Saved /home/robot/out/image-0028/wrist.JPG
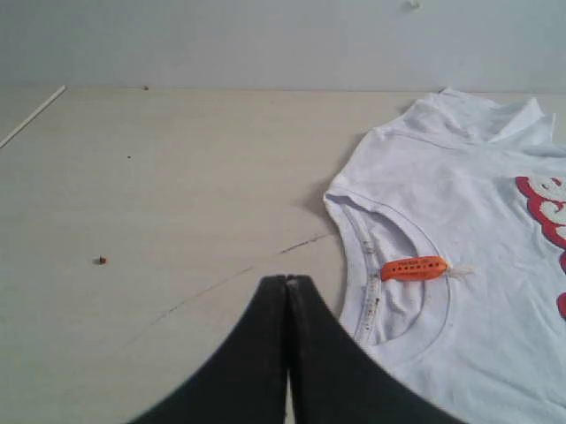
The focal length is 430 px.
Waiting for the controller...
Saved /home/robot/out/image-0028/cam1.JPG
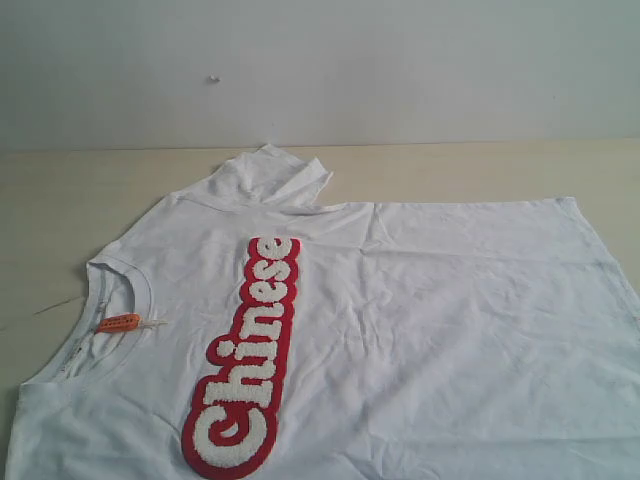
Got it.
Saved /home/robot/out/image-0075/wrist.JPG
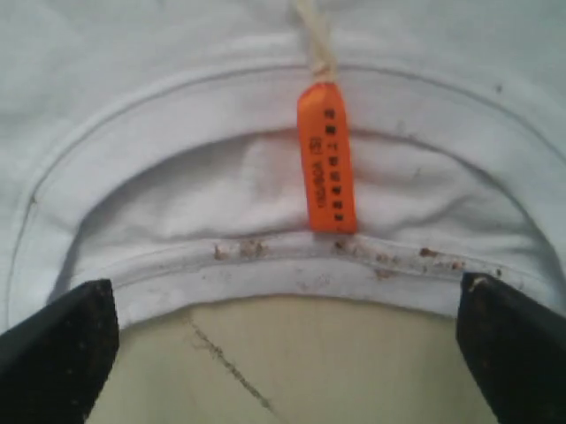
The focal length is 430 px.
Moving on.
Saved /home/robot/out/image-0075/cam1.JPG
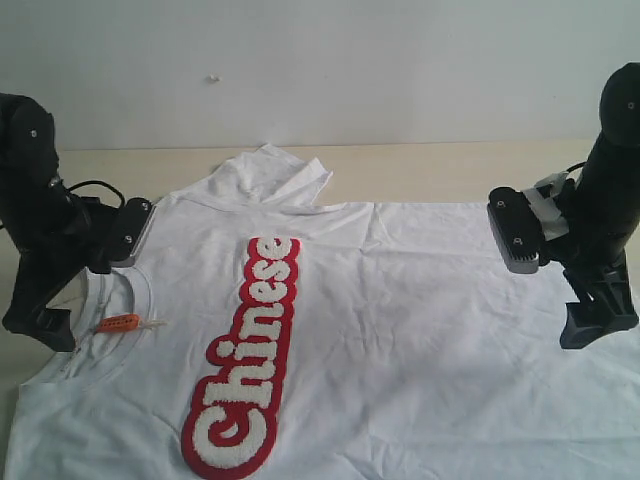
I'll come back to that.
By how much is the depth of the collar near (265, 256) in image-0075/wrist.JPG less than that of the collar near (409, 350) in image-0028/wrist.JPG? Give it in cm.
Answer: 15.7 cm
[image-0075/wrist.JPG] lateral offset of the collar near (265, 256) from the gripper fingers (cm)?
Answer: left by 0.7 cm
